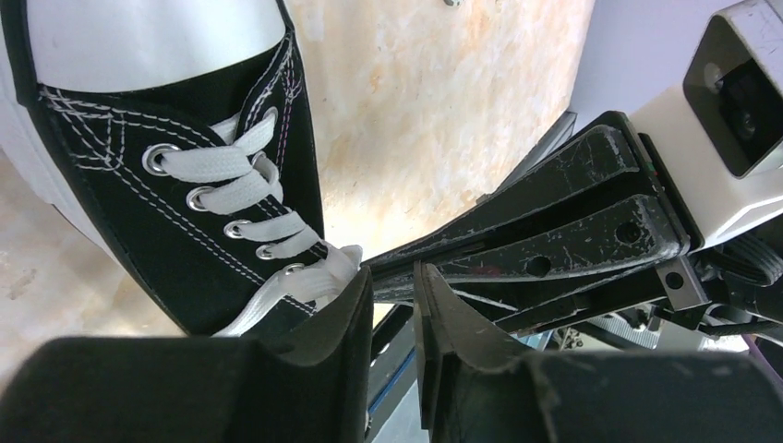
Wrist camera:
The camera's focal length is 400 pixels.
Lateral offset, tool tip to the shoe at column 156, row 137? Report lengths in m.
0.060 left
